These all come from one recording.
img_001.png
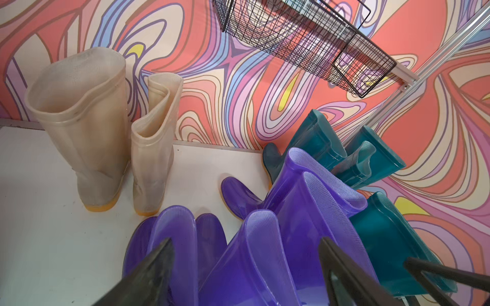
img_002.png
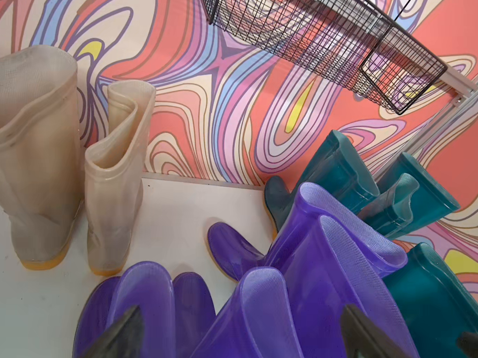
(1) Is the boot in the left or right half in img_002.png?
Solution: left
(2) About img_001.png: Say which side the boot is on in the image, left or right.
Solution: left
